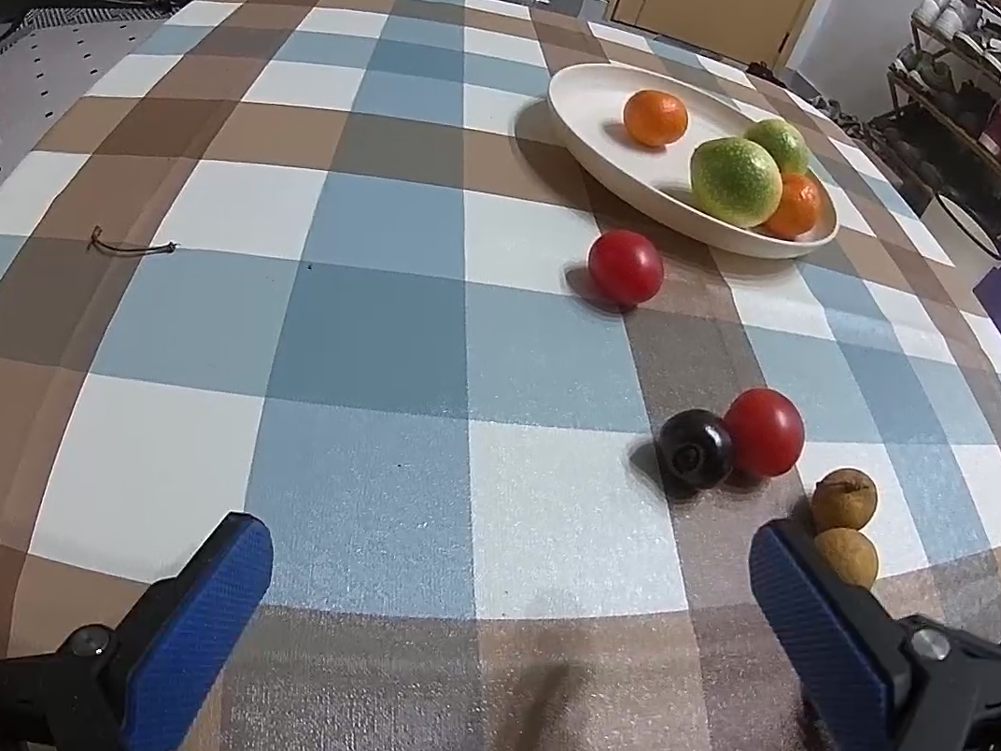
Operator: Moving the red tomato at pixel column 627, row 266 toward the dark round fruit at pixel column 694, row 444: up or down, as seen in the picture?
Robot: down
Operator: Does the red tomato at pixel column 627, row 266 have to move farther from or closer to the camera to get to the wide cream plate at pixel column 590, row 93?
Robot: farther
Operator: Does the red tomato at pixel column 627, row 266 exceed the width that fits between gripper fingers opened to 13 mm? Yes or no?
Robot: yes
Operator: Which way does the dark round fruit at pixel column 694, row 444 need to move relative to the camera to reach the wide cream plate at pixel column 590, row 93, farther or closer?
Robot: farther
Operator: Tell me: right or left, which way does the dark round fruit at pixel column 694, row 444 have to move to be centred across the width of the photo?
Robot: left
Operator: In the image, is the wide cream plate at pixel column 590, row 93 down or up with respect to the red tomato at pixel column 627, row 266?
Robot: up
